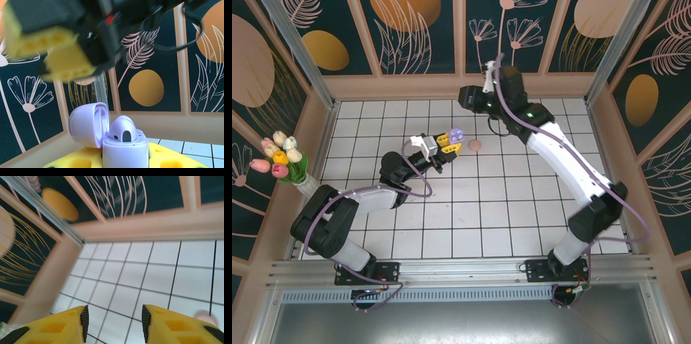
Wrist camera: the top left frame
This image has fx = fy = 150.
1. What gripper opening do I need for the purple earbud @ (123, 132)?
The real width of the purple earbud @ (123, 132) is roughly 0.012 m.
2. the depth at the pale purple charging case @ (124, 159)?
The pale purple charging case @ (124, 159) has a depth from the camera of 0.059 m.
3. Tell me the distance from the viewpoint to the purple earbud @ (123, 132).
In camera coordinates, the purple earbud @ (123, 132) has a depth of 0.064 m.
